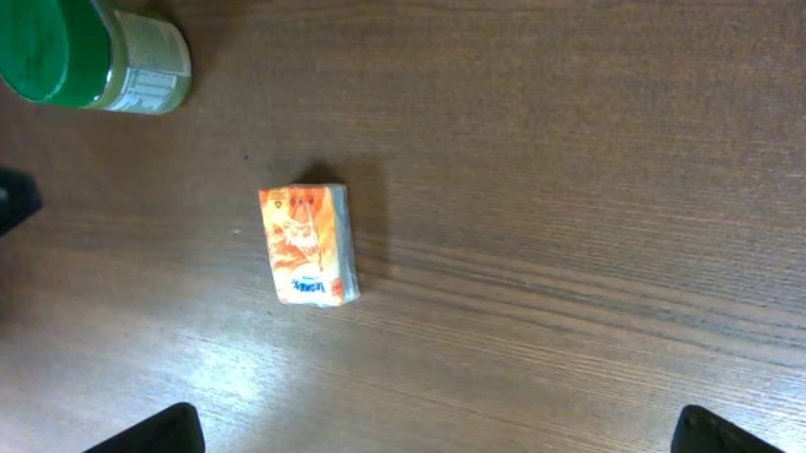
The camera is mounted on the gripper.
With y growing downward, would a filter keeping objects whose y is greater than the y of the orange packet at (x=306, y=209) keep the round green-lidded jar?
No

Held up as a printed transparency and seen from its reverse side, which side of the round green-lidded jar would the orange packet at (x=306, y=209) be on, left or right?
Left

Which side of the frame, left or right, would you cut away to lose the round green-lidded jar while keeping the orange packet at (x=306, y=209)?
Left

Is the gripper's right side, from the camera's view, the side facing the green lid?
No

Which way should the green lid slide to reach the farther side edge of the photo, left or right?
Right

